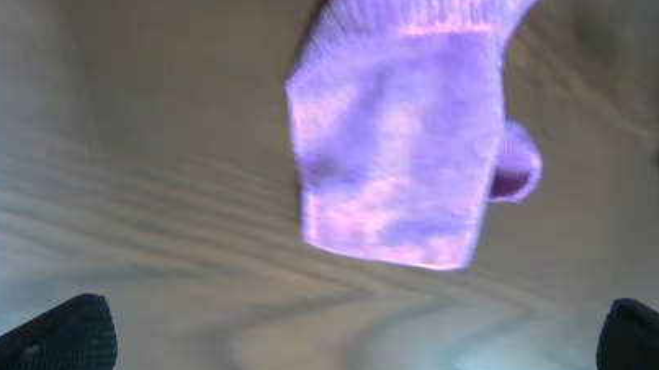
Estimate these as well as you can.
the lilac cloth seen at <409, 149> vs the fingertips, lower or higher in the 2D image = higher
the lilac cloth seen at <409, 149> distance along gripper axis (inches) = 8.0
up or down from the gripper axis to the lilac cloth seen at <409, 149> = down
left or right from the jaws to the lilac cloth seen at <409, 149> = right
